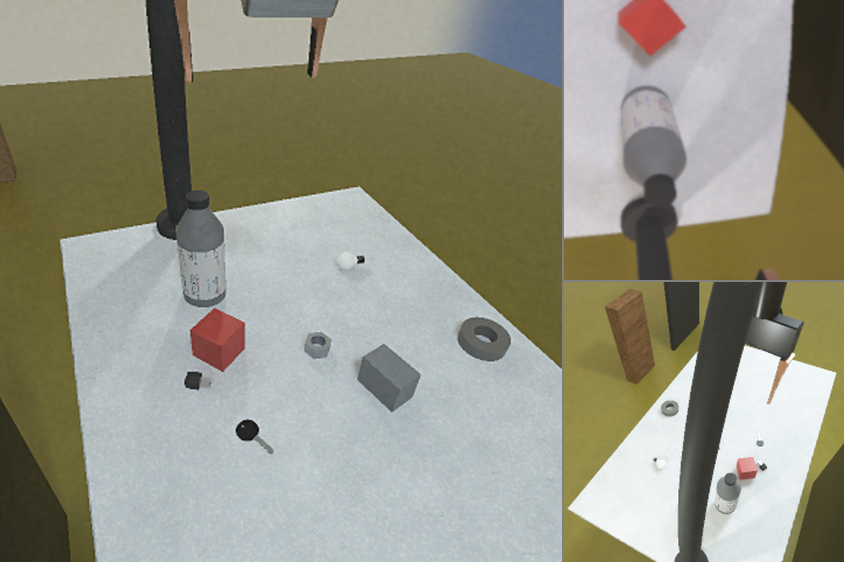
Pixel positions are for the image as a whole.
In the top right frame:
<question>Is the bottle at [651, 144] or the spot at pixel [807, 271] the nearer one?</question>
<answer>The bottle at [651, 144]</answer>
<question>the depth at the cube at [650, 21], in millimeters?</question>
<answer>360 millimeters</answer>
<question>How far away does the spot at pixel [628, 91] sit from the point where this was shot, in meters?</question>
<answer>0.450 meters</answer>
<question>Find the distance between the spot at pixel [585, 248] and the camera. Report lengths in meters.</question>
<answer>1.875 meters</answer>
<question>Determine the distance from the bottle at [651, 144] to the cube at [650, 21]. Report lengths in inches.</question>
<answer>5.0 inches</answer>
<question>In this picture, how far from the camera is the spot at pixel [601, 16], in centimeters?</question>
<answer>39.2 centimeters</answer>
